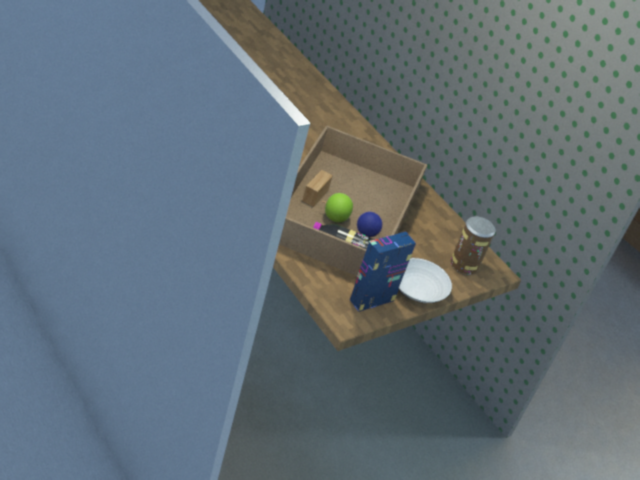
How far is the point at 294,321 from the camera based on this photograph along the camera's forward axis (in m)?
3.030

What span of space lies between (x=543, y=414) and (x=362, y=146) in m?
1.092

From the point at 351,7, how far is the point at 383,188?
0.853 metres

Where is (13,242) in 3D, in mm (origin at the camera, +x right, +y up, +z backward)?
(-873, -7, -2845)

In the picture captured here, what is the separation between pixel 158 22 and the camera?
177.1 centimetres

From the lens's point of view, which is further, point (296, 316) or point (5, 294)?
point (296, 316)

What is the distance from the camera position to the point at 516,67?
2.510 meters

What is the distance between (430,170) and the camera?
2880mm

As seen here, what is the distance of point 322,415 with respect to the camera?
2.783 metres

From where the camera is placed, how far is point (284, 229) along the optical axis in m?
2.134

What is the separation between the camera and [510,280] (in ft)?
7.362

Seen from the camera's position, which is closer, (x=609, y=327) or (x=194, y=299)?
(x=194, y=299)

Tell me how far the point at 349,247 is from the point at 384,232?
188mm

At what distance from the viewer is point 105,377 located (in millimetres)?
2446

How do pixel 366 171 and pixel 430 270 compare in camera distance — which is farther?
pixel 366 171

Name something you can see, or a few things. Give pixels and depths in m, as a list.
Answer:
- ball [369,224]: 2.157 m
- can [472,245]: 2.165 m

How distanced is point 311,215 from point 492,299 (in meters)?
0.760

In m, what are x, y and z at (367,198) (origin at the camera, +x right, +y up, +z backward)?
(0.112, 0.097, -2.347)
